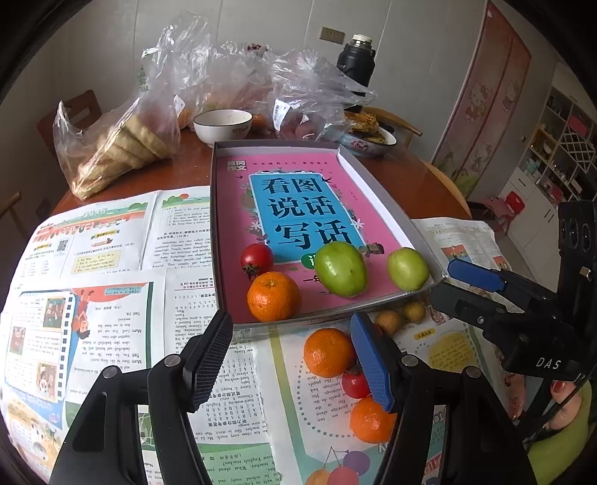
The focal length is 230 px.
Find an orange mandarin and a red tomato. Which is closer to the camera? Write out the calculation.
Orange mandarin: pixel (273, 297), depth ≈ 15.9 cm
Red tomato: pixel (256, 258), depth ≈ 19.6 cm
Depths: 15.9 < 19.6
Answer: orange mandarin
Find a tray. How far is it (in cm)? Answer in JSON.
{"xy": [220, 209], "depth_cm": 26.3}
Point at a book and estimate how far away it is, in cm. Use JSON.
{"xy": [299, 209], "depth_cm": 28.2}
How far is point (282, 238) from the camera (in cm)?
24.8
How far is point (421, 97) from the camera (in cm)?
101.9
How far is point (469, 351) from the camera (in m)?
0.19
